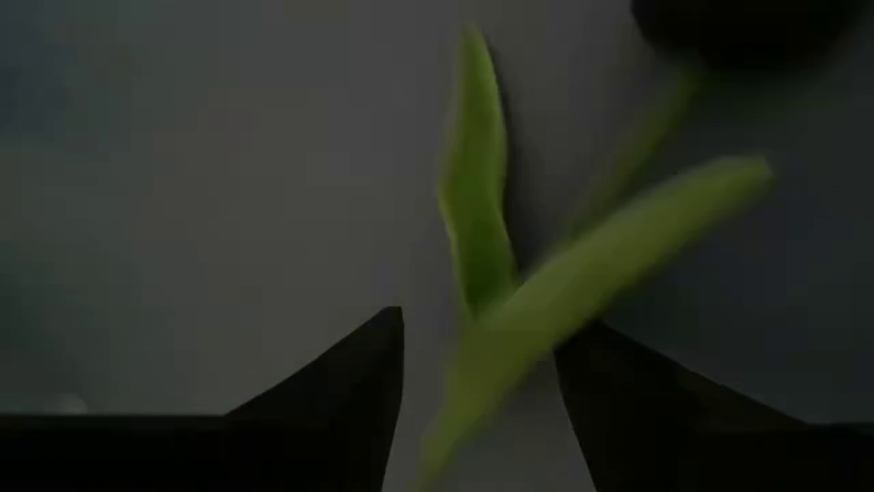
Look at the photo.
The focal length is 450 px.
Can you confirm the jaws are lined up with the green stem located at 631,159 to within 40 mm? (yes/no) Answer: No.
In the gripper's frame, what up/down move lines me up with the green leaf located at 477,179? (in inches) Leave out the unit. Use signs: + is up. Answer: 1.2
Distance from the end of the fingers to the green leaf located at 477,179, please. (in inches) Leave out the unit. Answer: 1.5
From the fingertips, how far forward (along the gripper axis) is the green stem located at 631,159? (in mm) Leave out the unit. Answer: 8
